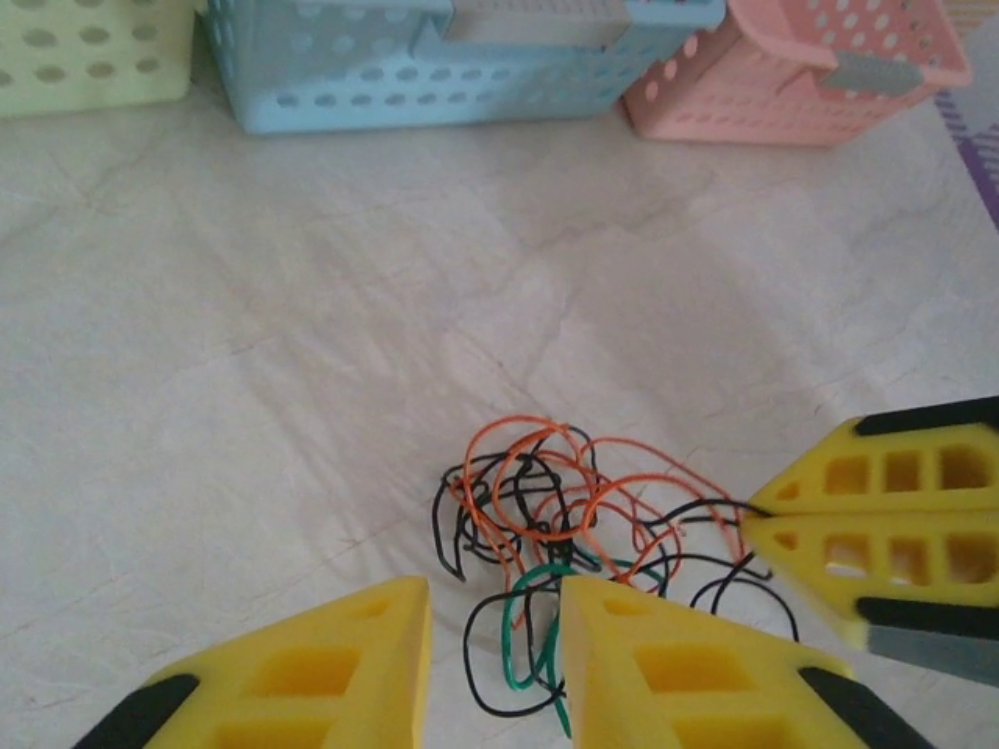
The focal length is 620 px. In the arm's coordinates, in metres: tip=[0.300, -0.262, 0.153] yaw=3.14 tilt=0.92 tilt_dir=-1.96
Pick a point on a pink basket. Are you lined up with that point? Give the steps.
Pink basket: pixel (792, 70)
Going straight down, the gripper lands at: (317, 613)
Offset right in the picture ≈ 0.189 m
Offset up in the picture ≈ 0.245 m
Picture right, in the arm's axes = (cos(yaw), sin(yaw)) = (cos(3.14), sin(3.14)) = (-1.000, 0.002)
Picture up, in the arm's axes = (-sin(yaw), cos(yaw)) = (-0.002, -1.000)
Move = offset right × picture right + offset up × picture up = 0.189 × (-1.000, 0.002) + 0.245 × (-0.002, -1.000) = (-0.189, -0.245) m
Goal = tip + move = (0.300, -0.262) + (-0.189, -0.245) = (0.111, -0.507) m
Length of the move = √((-0.189)² + (-0.245)²) = 0.309 m
Lined up (within 0.02 m)? 0.309 ≥ 0.02, so no
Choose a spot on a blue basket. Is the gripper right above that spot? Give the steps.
Blue basket: pixel (314, 66)
Going straight down, the gripper lands at: (317, 613)
Offset right in the picture ≈ -0.028 m
Offset up in the picture ≈ 0.178 m
Picture right, in the arm's axes = (cos(yaw), sin(yaw)) = (cos(3.14), sin(3.14)) = (-1.000, 0.002)
Picture up, in the arm's axes = (-sin(yaw), cos(yaw)) = (-0.002, -1.000)
Move = offset right × picture right + offset up × picture up = -0.028 × (-1.000, 0.002) + 0.178 × (-0.002, -1.000) = (0.028, -0.178) m
Goal = tip + move = (0.300, -0.262) + (0.028, -0.178) = (0.328, -0.440) m
Length of the move = √(0.028² + (-0.178)²) = 0.180 m
Lined up (within 0.02 m)? 0.180 ≥ 0.02, so no
